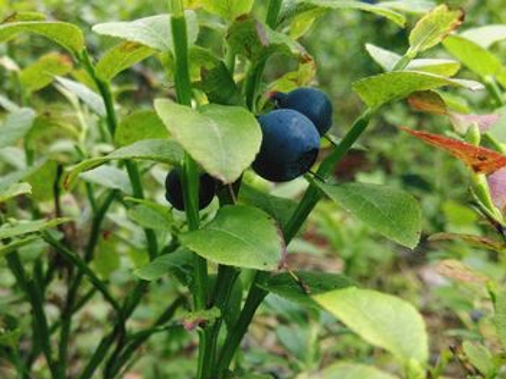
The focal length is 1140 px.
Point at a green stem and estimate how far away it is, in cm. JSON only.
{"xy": [287, 234], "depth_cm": 13.9}
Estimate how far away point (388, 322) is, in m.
0.107
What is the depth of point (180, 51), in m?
0.127
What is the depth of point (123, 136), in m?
0.151
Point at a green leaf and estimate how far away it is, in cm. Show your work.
Location: (402, 85)
Edges: (355, 90), (477, 82)
Span in the image = √((477 - 355)² + (90 - 82)²) = 122 px
Real span ≈ 1.4 cm
Depth = focal length × real span / span in the image = 1140 × 1.4 / 122 = 13.1 cm
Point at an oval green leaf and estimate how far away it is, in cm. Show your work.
Location: (214, 136)
Edges: (154, 105), (254, 156)
Span in the image = √((254 - 154)² + (156 - 105)²) = 112 px
Real span ≈ 1.2 cm
Depth = focal length × real span / span in the image = 1140 × 1.2 / 112 = 12.2 cm
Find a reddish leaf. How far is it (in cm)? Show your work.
Location: (464, 152)
Edges: (402, 127), (503, 166)
Span in the image = √((503 - 402)² + (166 - 127)²) = 108 px
Real span ≈ 1.2 cm
Depth = focal length × real span / span in the image = 1140 × 1.2 / 108 = 12.7 cm
